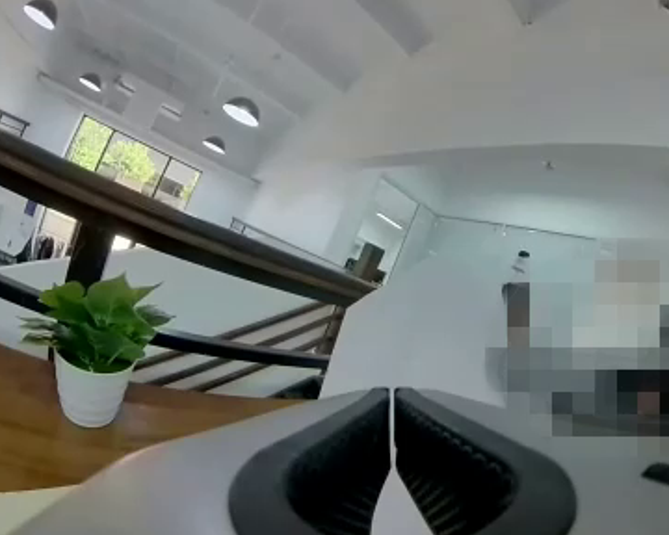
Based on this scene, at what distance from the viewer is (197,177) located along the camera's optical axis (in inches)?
214.04

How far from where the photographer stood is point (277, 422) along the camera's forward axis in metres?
0.08

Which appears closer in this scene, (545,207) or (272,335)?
(272,335)

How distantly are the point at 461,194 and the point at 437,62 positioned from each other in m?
1.97

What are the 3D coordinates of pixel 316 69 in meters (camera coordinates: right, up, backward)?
(-0.360, 2.900, -3.650)

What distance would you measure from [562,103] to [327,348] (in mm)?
2651

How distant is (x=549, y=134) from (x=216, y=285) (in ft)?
7.99

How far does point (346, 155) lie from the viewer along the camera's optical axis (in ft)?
10.80

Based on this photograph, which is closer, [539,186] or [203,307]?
[203,307]

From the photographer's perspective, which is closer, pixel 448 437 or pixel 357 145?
pixel 448 437

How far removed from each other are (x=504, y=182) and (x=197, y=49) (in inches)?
198.80

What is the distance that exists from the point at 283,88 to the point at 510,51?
11.898 feet

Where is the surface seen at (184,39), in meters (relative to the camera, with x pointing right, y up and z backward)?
(-2.490, 3.449, -3.494)

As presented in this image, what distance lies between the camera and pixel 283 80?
404.1cm

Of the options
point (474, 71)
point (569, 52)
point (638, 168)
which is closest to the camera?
point (638, 168)

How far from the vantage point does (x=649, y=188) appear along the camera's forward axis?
68.34 inches

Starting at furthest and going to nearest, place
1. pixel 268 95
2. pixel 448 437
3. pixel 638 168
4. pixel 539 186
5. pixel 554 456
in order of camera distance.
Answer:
pixel 268 95, pixel 539 186, pixel 638 168, pixel 448 437, pixel 554 456

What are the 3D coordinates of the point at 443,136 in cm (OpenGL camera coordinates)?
(87.9, 110.6, -207.9)

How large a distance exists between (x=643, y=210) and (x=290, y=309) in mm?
3728

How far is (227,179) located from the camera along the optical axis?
5615 mm

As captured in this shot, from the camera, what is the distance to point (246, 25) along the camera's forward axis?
3050mm

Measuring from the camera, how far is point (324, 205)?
364.5 cm

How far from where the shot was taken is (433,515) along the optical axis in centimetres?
7.4
